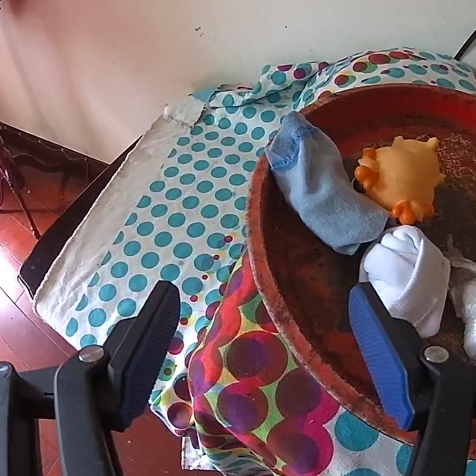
How big is the blue sock at (313, 181) along its longest side? -> 8.4 centimetres
